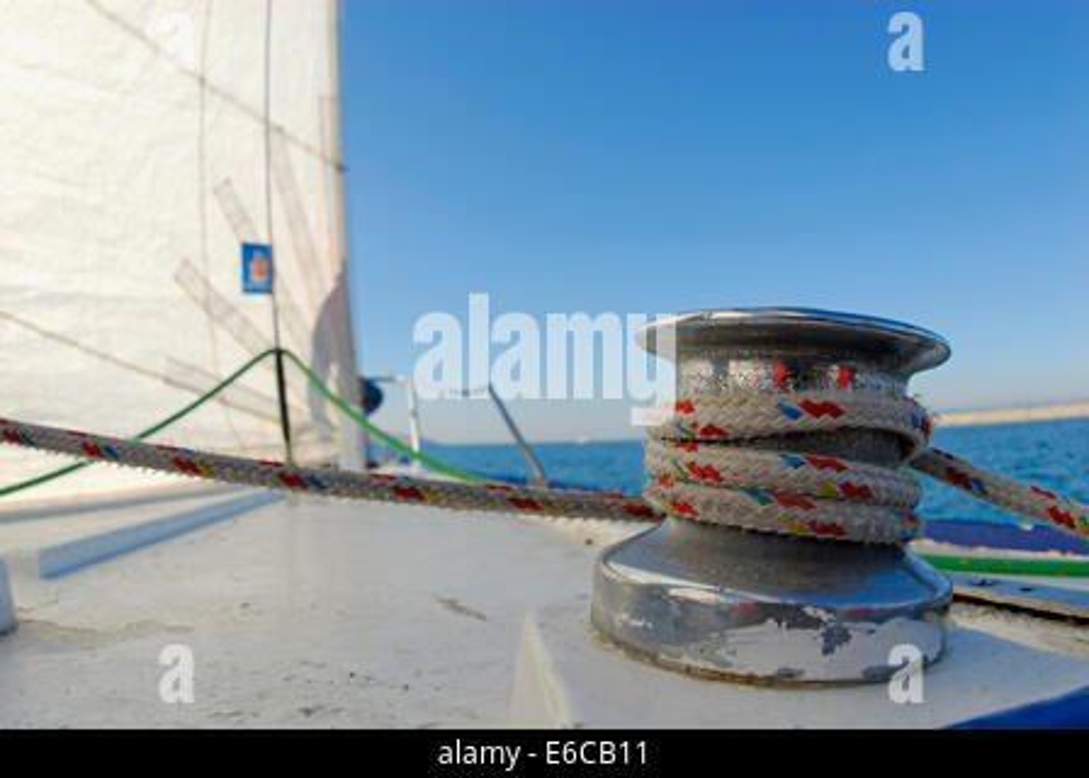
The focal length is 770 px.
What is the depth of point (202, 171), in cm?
127.7
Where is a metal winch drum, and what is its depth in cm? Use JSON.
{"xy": [776, 572], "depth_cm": 24.0}
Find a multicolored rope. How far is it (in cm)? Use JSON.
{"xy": [786, 475], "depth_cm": 24.5}
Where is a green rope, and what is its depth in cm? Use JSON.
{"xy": [380, 431], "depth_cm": 118.5}
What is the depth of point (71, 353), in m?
1.056
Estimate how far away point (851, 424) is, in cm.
24.6
